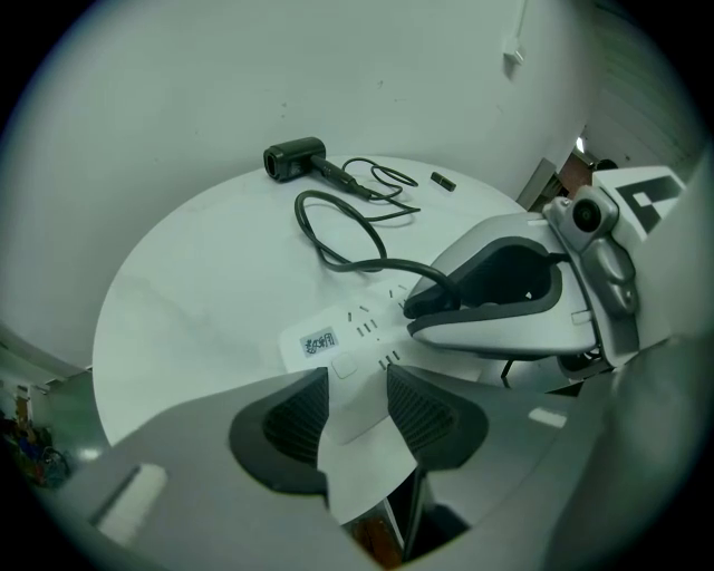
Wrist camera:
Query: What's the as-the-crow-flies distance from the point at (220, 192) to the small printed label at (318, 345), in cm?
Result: 38.2 centimeters
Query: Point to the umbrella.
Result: No umbrella in this image
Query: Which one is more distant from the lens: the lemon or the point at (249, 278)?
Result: No lemon in this image
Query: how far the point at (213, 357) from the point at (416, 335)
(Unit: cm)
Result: 17.6 centimeters
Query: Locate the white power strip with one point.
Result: (340, 340)
